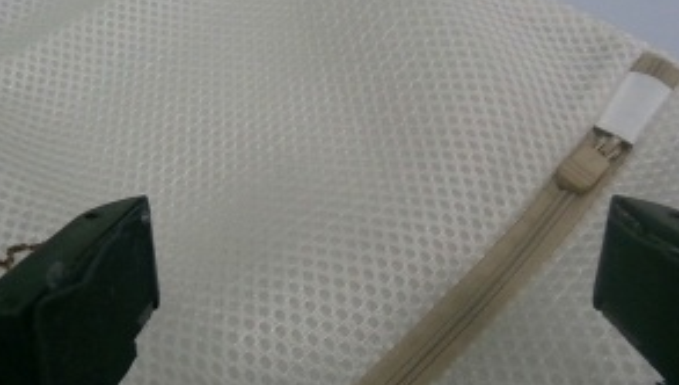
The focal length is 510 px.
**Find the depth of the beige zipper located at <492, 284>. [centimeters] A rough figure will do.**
14 cm.

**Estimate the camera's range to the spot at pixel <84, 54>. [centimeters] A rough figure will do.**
18 cm.

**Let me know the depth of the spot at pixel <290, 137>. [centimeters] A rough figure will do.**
16 cm.

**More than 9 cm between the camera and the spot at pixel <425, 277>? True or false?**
True.

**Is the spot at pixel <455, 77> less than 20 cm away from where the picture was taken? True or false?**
True.

